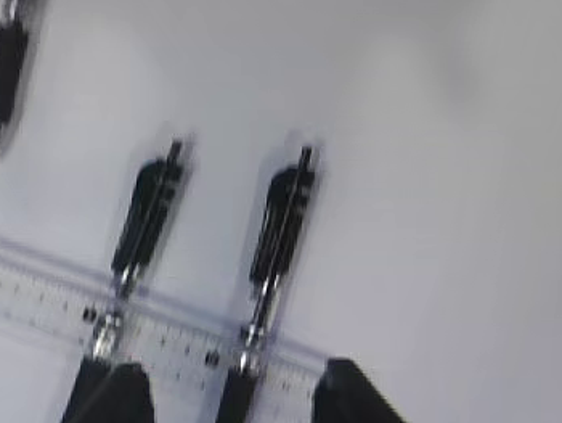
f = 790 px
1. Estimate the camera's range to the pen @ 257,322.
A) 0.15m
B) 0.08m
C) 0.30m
C)
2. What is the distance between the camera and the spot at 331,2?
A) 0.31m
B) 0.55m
A)
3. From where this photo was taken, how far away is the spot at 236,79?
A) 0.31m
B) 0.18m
A)
